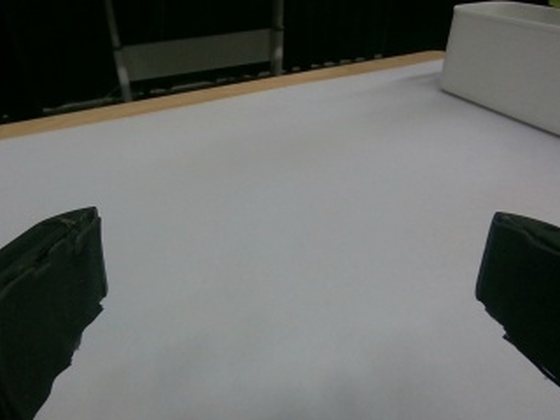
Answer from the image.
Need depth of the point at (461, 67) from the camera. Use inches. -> roughly 18.0 inches
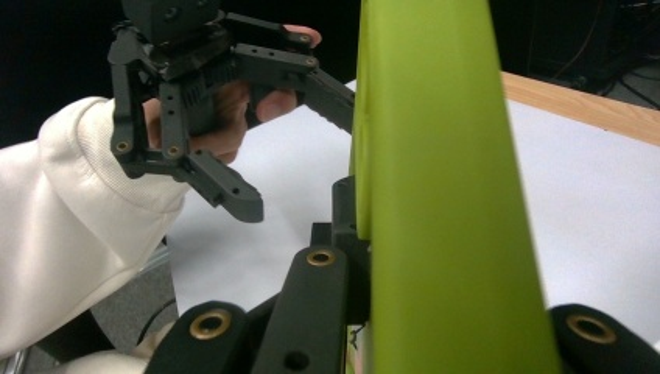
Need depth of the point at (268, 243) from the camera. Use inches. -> roughly 15.2 inches
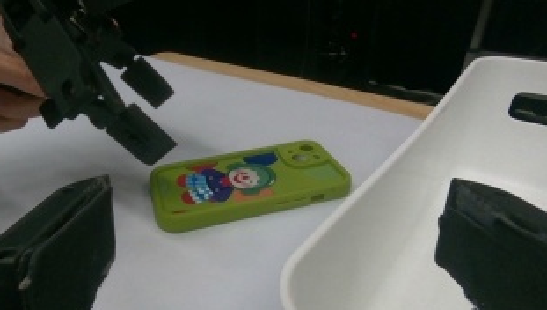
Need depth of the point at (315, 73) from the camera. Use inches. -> roughly 67.2 inches
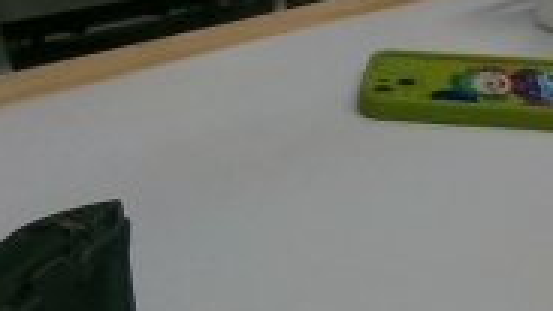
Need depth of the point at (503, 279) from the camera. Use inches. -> roughly 10.1 inches
